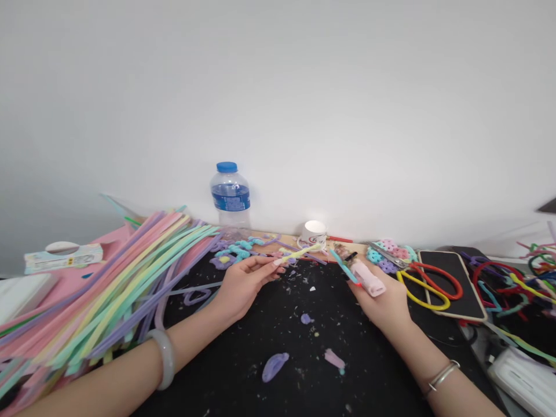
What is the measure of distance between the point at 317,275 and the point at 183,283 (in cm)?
23.8

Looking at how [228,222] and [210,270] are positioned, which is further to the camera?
[228,222]

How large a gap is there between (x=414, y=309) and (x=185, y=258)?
44.3 cm

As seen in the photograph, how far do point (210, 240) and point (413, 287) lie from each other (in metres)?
0.445

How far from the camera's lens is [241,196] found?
35.9cm

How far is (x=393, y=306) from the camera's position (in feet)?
0.735

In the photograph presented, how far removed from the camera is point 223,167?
31.9 cm

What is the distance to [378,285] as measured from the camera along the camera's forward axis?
0.212 metres

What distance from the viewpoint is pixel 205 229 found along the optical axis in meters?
0.451

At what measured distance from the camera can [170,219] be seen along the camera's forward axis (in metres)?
0.430

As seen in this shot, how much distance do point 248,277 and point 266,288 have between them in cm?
7.4

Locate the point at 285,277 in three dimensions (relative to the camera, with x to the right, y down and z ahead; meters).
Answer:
(0.015, 0.175, 0.349)

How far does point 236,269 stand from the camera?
301 mm

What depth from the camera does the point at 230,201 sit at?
1.130ft

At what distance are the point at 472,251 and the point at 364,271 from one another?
0.369 meters

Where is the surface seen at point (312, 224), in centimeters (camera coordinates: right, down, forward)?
(7.7, 4.6, 39.4)

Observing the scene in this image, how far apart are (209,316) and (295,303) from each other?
13.3 cm

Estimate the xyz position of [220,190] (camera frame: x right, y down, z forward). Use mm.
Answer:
(-109, -48, 388)

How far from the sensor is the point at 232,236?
45.3 cm
